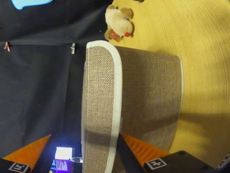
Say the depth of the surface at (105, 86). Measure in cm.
13.5
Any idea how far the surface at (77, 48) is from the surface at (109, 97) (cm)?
103.8
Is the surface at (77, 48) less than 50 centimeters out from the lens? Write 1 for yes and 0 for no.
0
